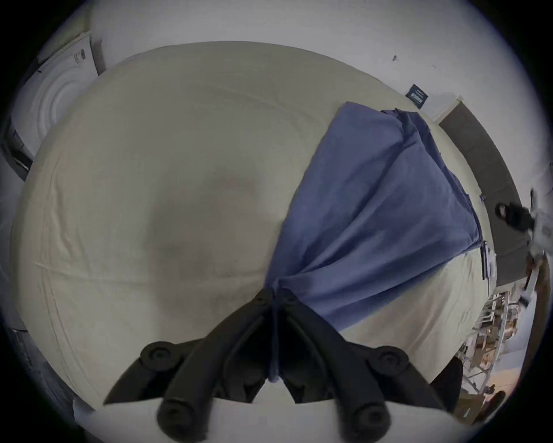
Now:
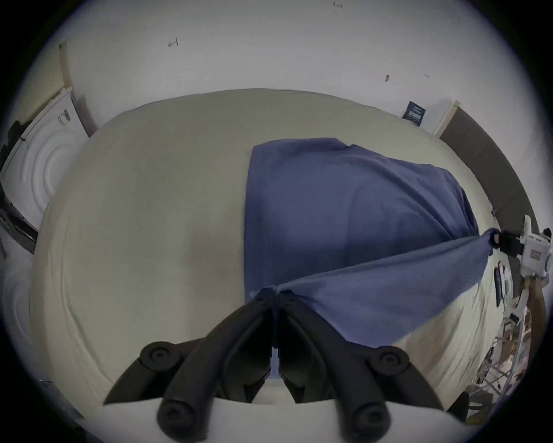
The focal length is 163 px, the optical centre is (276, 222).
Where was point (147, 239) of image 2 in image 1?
[166, 103]
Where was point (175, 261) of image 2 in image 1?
[192, 111]
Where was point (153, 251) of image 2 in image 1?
[170, 108]
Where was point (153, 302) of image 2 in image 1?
[158, 138]
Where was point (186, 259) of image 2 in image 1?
[202, 109]
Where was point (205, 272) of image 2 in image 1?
[219, 115]
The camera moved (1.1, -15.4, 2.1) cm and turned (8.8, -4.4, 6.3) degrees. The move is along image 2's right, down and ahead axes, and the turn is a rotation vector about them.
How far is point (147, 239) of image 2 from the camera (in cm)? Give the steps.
In image 1: (166, 103)
Lens distortion: too large to triangulate
Estimated depth ≈ 18.0 cm
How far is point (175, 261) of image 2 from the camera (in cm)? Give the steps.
In image 1: (192, 111)
Lens distortion: too large to triangulate
Estimated depth ≈ 17.1 cm
